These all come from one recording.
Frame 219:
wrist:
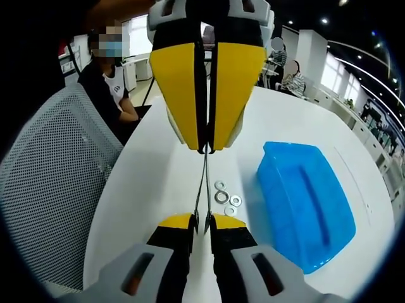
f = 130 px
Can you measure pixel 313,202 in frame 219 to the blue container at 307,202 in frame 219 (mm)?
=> 16 millimeters
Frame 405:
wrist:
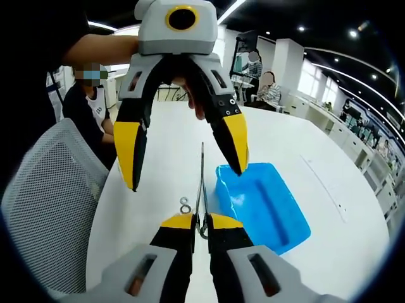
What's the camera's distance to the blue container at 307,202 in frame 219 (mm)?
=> 153 millimeters
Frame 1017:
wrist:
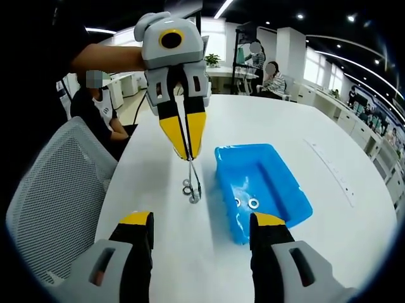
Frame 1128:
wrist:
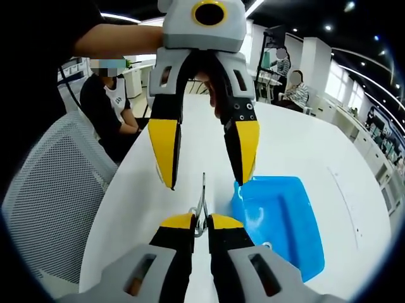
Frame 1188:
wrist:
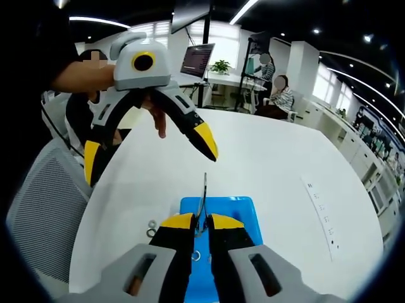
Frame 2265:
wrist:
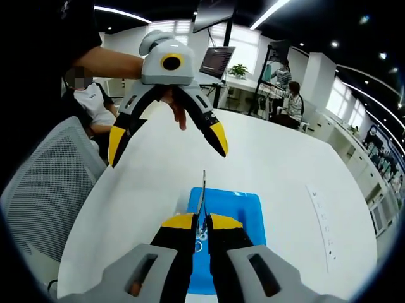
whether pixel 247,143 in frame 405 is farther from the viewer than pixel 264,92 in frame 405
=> no
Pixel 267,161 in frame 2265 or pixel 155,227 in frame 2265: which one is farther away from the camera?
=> pixel 267,161 in frame 2265
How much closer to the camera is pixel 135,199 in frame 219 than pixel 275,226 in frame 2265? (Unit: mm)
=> 74 millimeters
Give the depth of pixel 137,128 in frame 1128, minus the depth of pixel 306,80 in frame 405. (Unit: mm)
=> -2402 millimeters
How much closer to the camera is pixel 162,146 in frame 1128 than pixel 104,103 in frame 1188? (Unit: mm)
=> 37 millimeters
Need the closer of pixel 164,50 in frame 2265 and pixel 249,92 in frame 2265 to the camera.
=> pixel 164,50 in frame 2265
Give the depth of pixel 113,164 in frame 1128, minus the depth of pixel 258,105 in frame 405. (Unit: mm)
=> -1724 millimeters
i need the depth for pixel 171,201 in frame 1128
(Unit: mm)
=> 204 millimeters
